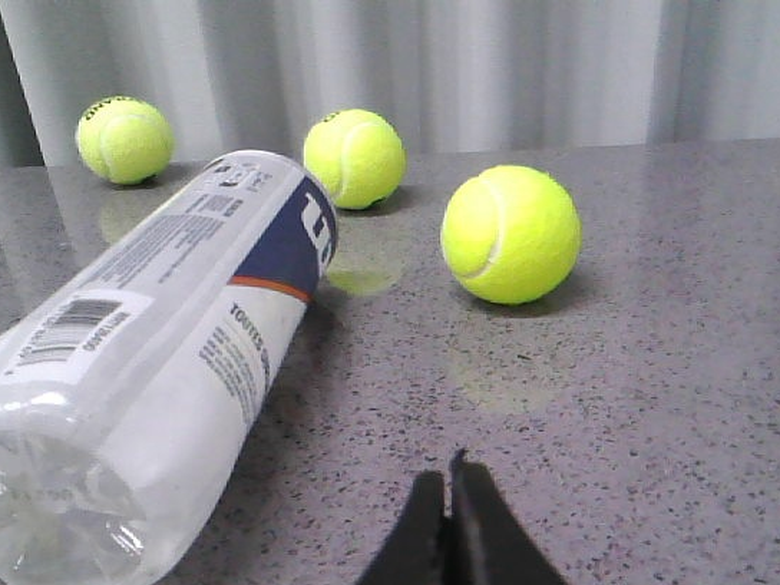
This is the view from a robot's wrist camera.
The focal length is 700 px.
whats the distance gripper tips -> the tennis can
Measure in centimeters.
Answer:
10.9 centimetres
